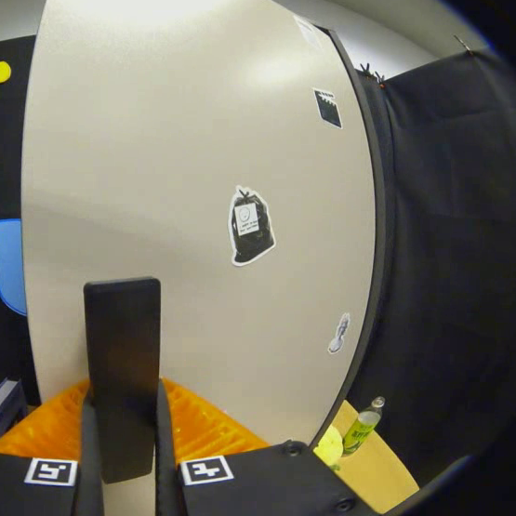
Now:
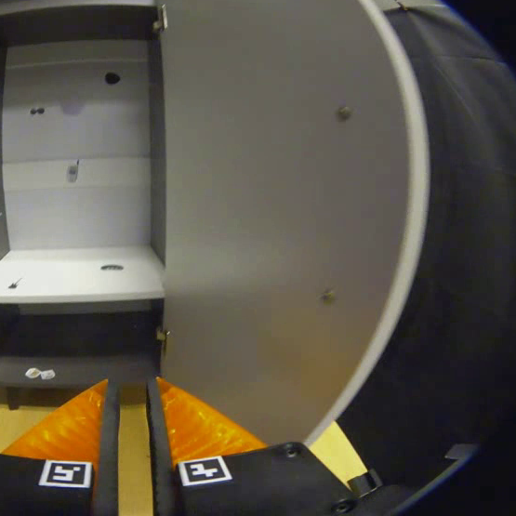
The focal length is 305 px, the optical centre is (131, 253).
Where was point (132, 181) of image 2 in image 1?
hidden
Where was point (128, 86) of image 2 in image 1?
hidden
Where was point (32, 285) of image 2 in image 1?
hidden
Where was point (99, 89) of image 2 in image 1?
hidden
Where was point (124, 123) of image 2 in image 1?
hidden
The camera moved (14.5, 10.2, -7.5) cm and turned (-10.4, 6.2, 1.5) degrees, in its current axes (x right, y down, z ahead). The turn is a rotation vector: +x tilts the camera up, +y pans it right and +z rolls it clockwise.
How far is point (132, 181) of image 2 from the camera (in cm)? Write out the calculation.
In image 1: hidden, so can't triangulate
Depth by eye: about 68.1 cm
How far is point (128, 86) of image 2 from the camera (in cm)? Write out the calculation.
In image 1: hidden, so can't triangulate
Depth by eye: about 60.5 cm
